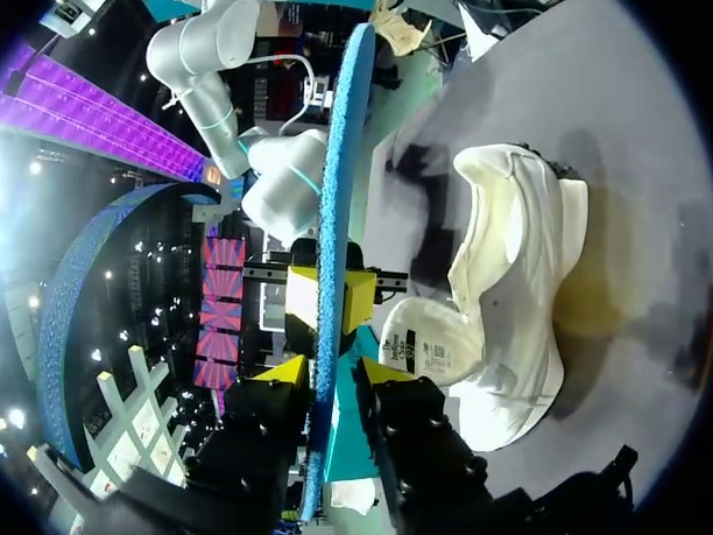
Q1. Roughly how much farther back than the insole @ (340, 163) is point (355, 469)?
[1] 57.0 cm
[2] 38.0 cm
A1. [2]

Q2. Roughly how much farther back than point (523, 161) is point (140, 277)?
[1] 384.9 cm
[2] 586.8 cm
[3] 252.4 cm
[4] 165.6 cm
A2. [1]

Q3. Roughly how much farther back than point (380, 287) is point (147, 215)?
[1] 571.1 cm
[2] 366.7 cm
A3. [2]

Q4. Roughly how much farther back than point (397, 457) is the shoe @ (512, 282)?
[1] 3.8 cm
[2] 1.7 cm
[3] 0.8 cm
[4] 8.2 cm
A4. [4]

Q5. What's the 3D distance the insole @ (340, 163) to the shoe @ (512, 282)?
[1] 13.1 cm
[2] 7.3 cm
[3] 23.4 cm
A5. [1]

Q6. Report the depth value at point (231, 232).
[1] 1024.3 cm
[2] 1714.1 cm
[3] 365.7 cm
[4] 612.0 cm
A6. [4]

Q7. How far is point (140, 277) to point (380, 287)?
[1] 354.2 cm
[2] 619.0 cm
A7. [2]

